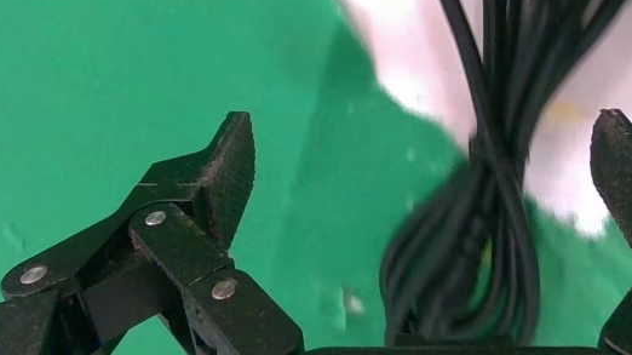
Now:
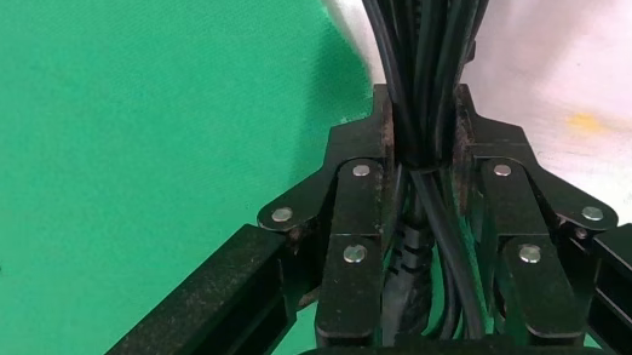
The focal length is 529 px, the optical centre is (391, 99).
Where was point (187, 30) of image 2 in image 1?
[210, 26]
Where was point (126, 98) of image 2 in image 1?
[151, 87]
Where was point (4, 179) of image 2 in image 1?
[30, 161]
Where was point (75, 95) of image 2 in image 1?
[102, 83]
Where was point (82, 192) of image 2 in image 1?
[106, 173]
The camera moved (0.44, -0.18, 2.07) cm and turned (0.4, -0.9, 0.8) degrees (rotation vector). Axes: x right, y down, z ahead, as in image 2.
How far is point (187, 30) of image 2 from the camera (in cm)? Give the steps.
Same point in image 1: (210, 26)
Lens distortion: small
With the camera's turn undone = (210, 26) rotated by (-0.4, 0.9, -0.8) degrees = (218, 33)
Parallax in x = 218 - 187 = 31 px
Pixels from centre = 218 - 391 = -173 px
Depth = (focal length * move right - pixels from centre * move ahead) / parallax = (529 * 0.44 - (-173) * 2.07) / 31 = (232.76 - (-358.11)) / 31 = 590.87 / 31 = 19.1 cm
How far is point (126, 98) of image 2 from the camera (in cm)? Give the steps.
Same point in image 1: (151, 87)
Lens distortion: small
With the camera's turn undone = (151, 87) rotated by (-0.4, 0.9, -0.8) degrees = (161, 94)
Parallax in x = 161 - 126 = 35 px
Pixels from centre = 161 - 391 = -230 px
Depth = (focal length * move right - pixels from centre * move ahead) / parallax = (529 * 0.44 - (-230) * 2.07) / 35 = (232.76 - (-476.1)) / 35 = 708.86 / 35 = 20.3 cm
